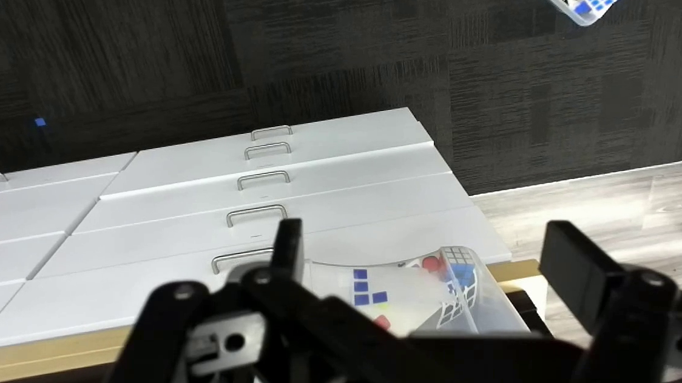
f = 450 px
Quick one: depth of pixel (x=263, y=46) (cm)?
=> 128.0
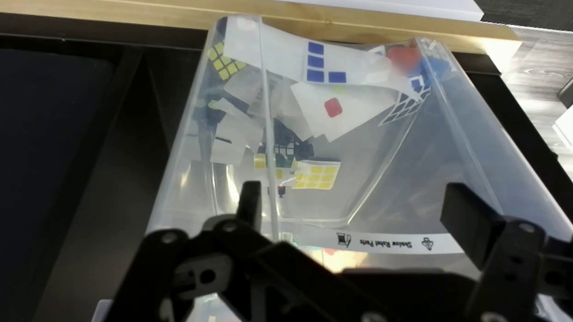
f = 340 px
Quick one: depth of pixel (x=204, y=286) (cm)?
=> 11.5
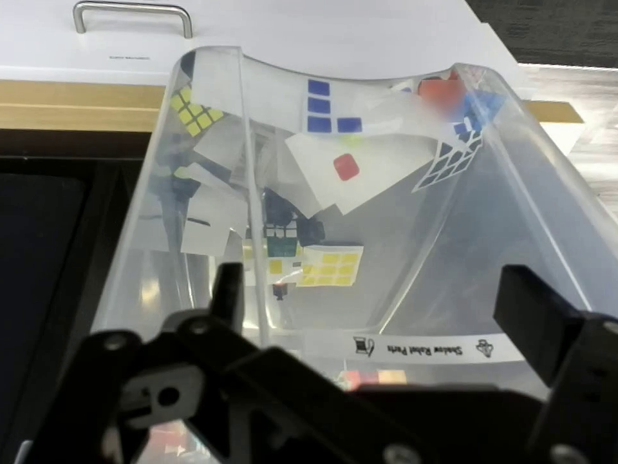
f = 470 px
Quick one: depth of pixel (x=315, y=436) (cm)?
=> 7.6
